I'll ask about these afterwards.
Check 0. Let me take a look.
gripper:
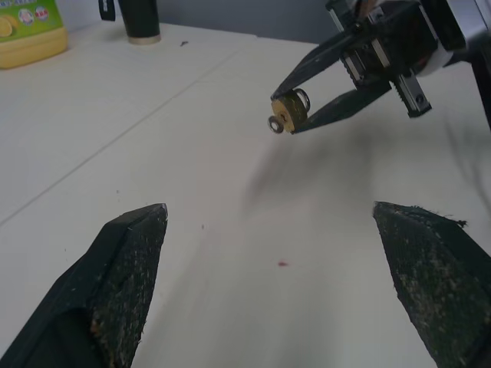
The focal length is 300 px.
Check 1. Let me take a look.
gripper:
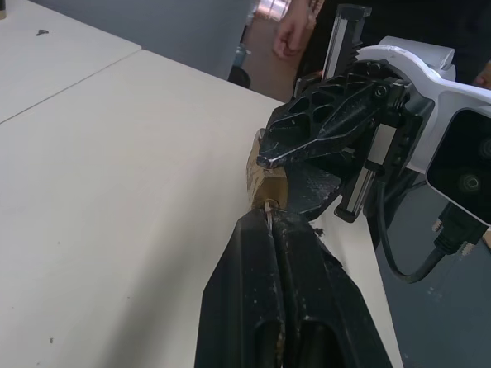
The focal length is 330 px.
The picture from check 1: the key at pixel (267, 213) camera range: 9cm
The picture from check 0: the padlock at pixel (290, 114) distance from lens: 20cm
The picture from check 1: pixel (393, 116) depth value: 14cm
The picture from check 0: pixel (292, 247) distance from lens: 22cm
